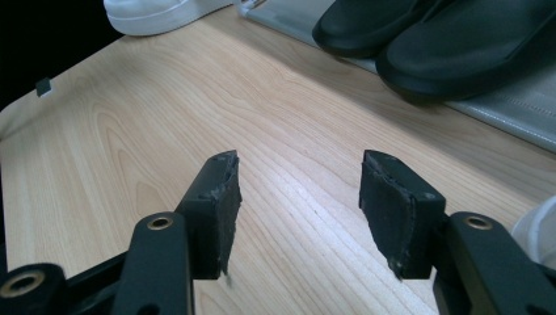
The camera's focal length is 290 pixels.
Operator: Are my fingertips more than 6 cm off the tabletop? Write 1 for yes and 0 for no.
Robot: 1
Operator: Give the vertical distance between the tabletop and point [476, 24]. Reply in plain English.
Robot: Its height is 3.4 cm.
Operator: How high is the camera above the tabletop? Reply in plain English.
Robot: The camera is at 18.9 cm.
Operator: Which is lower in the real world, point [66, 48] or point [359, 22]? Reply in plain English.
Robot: It's point [66, 48].
